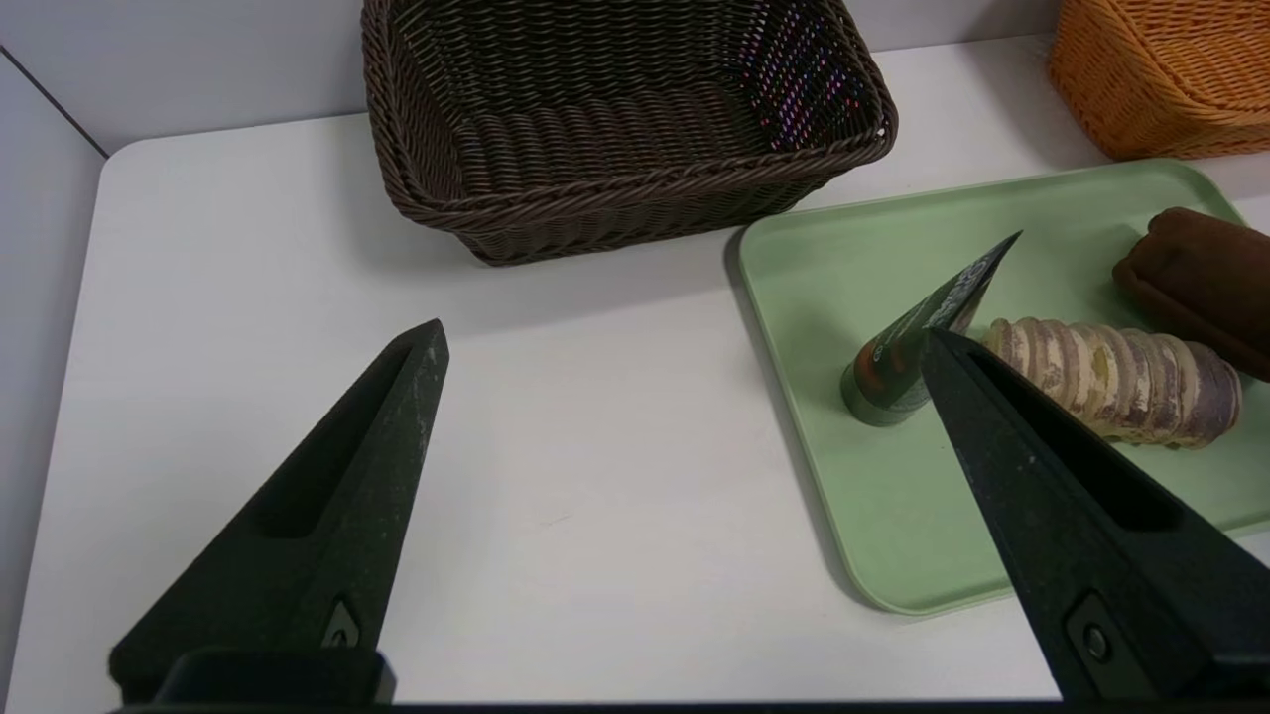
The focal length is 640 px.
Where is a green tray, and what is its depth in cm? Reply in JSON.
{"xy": [844, 264], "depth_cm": 44.3}
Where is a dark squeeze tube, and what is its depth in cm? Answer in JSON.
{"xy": [884, 388], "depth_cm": 34.8}
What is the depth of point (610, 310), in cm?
42.2
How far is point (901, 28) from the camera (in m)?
0.536
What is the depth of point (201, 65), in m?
0.431
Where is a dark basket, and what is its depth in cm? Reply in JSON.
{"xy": [597, 125], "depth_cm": 48.3}
